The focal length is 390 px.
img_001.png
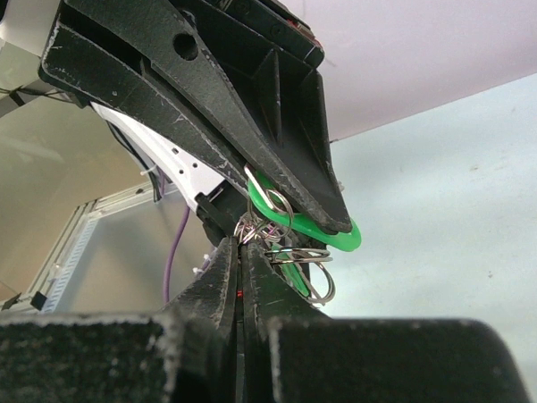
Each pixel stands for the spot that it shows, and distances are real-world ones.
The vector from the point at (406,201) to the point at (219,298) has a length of 49.3 cm.
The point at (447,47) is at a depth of 66.2 cm.
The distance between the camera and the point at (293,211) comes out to 13.8 cm.
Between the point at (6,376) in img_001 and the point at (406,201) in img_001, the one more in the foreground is the point at (6,376) in img_001.
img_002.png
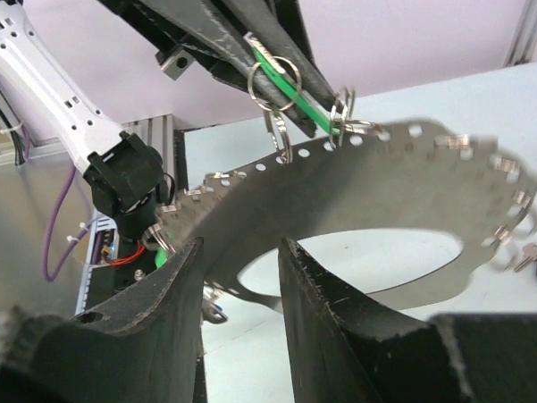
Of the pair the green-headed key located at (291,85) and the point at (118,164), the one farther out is the point at (118,164).
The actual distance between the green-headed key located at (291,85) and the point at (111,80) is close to 67.0 cm.
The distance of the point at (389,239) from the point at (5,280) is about 52.1 cm.
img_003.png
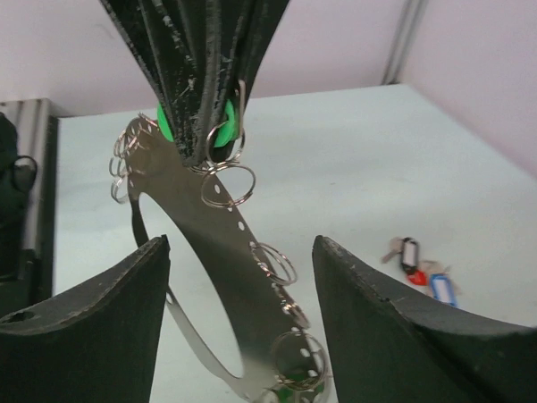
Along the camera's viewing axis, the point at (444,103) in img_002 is 70.9 cm out.
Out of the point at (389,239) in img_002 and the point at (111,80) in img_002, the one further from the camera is the point at (111,80) in img_002.
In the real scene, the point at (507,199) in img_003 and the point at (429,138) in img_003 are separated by 16.9 cm, point to point.
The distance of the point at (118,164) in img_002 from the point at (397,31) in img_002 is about 59.7 cm.
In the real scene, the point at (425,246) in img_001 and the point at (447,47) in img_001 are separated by 38.2 cm, point to point.
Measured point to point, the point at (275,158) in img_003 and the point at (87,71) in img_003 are 37.7 cm apart.
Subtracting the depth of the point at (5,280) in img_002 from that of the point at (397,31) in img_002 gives 24.5 cm.
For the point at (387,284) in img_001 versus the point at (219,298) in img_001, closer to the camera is the point at (219,298) in img_001.
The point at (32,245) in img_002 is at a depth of 54.9 cm.
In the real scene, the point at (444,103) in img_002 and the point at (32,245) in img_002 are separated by 72.8 cm, point to point.
